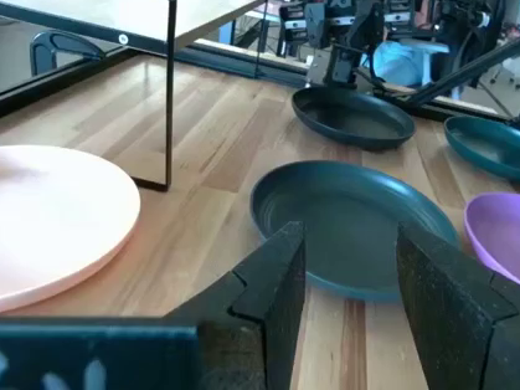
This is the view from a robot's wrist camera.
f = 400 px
Q1. Would the central charcoal round plate at column 349, row 203 remain out ahead of the end effector after it moves 0.16m forward? Yes or no?
A1. yes

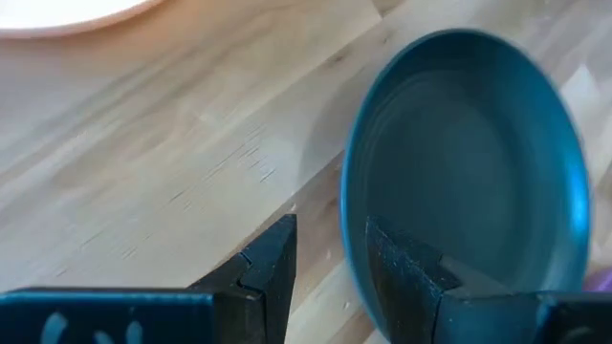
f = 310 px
Q2. Would the beige plate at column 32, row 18 remain out ahead of the end effector after it moves 0.04m forward? Yes or no?
A2. no

